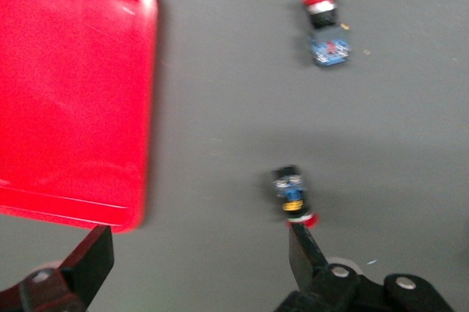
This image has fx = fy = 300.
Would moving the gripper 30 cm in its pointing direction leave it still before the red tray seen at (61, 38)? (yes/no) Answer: no
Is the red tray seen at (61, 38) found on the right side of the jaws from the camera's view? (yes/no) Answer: no
